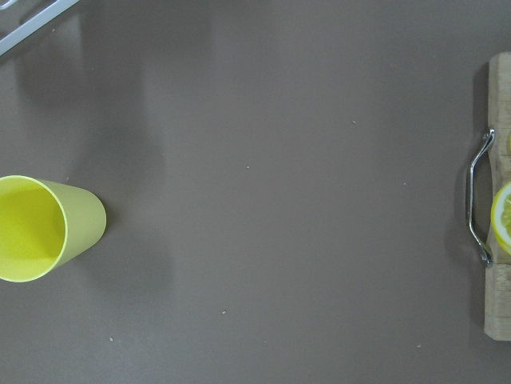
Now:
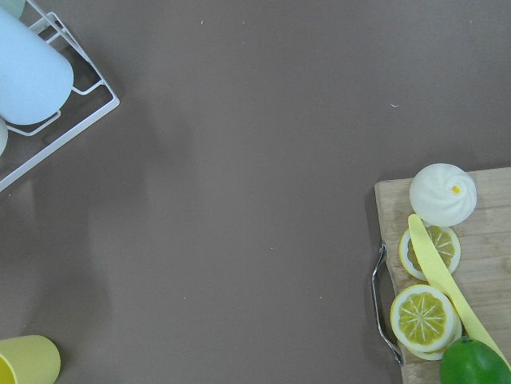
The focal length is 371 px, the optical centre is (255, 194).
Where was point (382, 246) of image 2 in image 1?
[490, 131]
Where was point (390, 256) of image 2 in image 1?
[498, 142]
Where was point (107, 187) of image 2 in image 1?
[167, 30]
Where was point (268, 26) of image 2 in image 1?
out of view
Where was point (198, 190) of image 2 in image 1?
[274, 43]
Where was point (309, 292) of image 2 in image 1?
[392, 176]
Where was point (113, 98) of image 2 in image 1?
out of view
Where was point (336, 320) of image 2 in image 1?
[419, 210]
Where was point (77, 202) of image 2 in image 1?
[131, 45]
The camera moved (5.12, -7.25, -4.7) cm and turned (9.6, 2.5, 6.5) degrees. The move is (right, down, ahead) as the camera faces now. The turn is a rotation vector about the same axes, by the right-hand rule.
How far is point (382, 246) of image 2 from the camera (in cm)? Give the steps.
In image 1: (490, 131)
Lens distortion: small
With the camera's turn undone = (490, 131) rotated by (-9.6, -2.5, -6.5) degrees = (459, 170)
Disparity in x = 459 − 382 = 77 px
Pixels from centre = 459 − 255 = 204 px
Depth = (focal length × move right − pixels from centre × move ahead) ÷ disparity = (371 × 5.12 − 204 × (-4.7)) ÷ 77 = (1899.52 − (-958.8)) ÷ 77 = 2858.32 ÷ 77 = 37.1 cm
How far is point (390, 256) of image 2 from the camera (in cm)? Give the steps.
In image 1: (498, 142)
Lens distortion: small
With the camera's turn undone = (498, 142) rotated by (-9.6, -2.5, -6.5) degrees = (469, 180)
Disparity in x = 469 − 390 = 79 px
Pixels from centre = 469 − 255 = 214 px
Depth = (focal length × move right − pixels from centre × move ahead) ÷ disparity = (371 × 5.12 − 214 × (-4.7)) ÷ 79 = (1899.52 − (-1005.8)) ÷ 79 = 2905.32 ÷ 79 = 36.8 cm
